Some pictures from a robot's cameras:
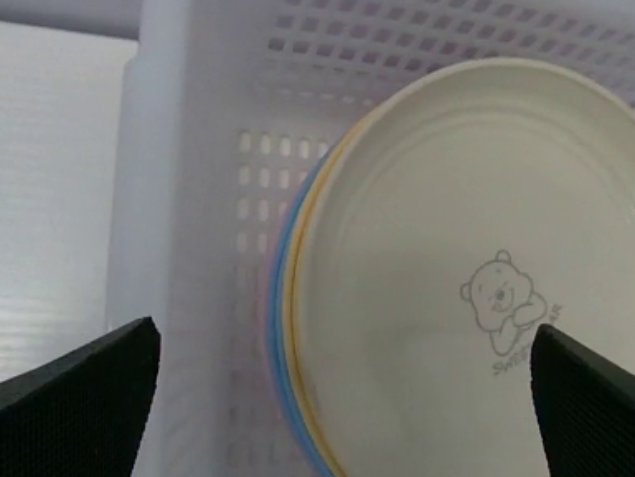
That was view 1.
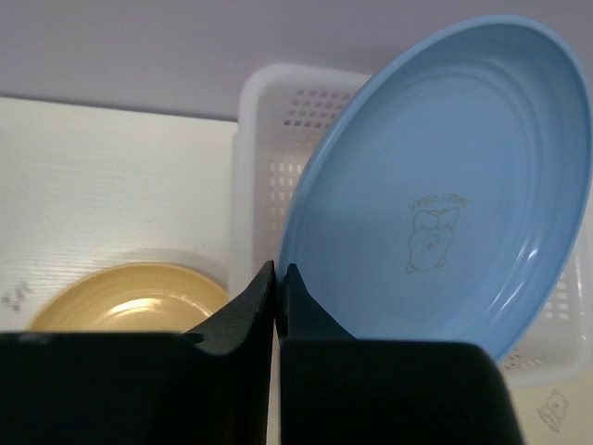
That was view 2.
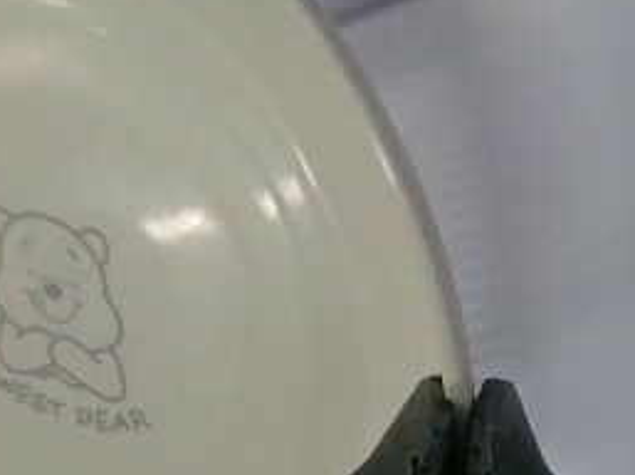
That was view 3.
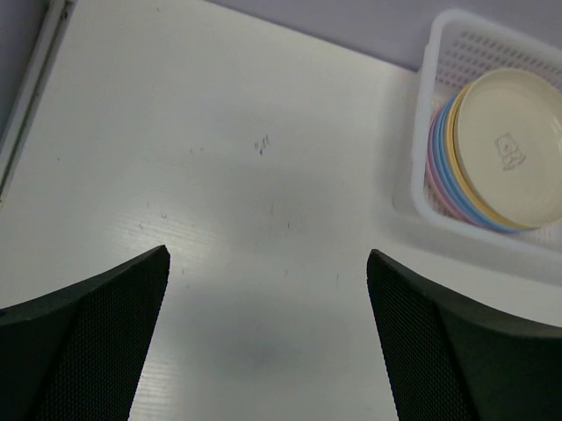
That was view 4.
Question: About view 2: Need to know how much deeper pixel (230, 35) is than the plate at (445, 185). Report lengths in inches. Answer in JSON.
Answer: {"answer_in": 2.9}

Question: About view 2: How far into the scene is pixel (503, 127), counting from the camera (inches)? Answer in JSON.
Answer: {"answer_in": 7.3}

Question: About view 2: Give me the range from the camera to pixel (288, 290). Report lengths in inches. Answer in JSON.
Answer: {"answer_in": 4.3}

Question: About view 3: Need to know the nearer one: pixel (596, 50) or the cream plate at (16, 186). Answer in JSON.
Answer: {"answer": "cream plate at (16, 186)"}

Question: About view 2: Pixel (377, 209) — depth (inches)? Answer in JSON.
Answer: {"answer_in": 6.8}

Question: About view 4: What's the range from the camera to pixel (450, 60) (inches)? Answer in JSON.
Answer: {"answer_in": 17.7}

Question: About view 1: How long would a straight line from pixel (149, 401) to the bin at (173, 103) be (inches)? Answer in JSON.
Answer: {"answer_in": 3.9}

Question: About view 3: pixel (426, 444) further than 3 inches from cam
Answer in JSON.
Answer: {"answer": true}

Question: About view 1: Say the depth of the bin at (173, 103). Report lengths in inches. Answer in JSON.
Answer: {"answer_in": 8.1}

